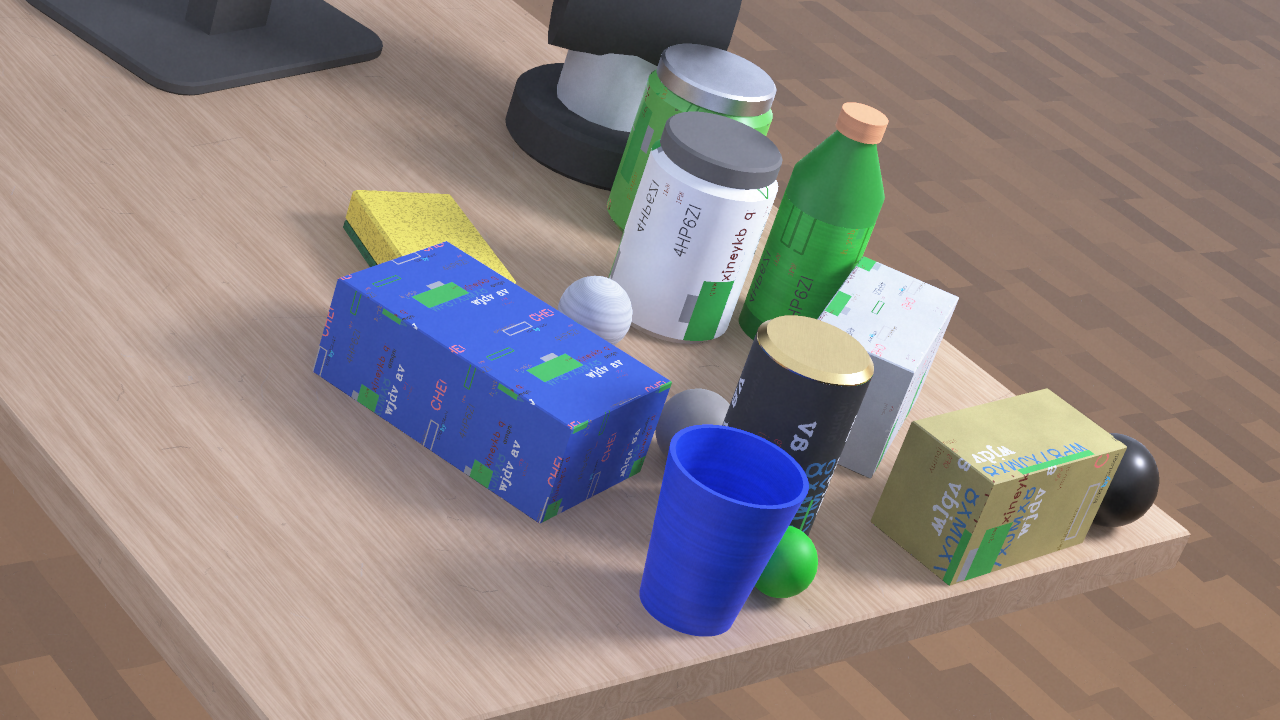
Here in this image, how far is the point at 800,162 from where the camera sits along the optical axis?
1.551m

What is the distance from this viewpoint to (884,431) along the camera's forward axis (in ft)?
4.788

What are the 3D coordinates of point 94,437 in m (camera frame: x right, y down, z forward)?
(-0.279, 0.040, 1.270)

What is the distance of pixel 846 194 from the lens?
152.8 cm

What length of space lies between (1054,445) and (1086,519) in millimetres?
69

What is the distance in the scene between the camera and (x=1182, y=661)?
109.71 inches

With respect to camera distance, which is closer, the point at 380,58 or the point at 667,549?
the point at 667,549

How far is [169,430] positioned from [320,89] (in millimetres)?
475

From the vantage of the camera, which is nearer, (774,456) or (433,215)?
(774,456)

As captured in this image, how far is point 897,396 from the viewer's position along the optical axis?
1448mm

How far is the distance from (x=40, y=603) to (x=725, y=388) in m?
0.982

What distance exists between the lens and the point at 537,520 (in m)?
1.324

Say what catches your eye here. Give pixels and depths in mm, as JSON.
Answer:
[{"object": "jar", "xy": [696, 226], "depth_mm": 1504}, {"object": "box", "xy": [997, 484], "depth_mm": 1366}]

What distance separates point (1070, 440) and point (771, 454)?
0.234m

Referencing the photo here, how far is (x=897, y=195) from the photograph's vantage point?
145.53 inches

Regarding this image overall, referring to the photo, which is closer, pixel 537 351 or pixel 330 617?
pixel 330 617

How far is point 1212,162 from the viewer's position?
13.895 ft

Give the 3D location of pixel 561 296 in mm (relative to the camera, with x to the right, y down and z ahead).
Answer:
(-49, -40, 1557)
